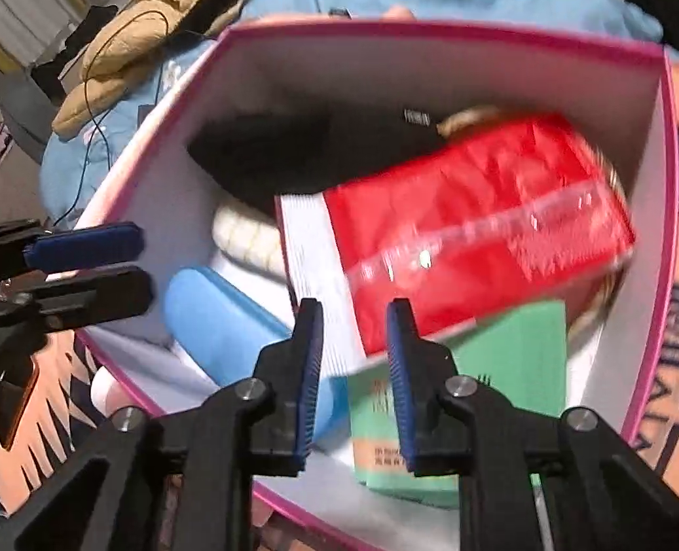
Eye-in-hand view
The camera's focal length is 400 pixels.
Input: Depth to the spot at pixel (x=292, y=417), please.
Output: 7.9 centimeters.
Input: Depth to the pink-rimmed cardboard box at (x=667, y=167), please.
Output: 11.8 centimeters.
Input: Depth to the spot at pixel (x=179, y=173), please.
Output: 26.8 centimeters.
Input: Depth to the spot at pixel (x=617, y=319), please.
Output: 16.3 centimeters.
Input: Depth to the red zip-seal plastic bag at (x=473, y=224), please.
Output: 18.0 centimeters.
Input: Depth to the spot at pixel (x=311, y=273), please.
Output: 19.4 centimeters.
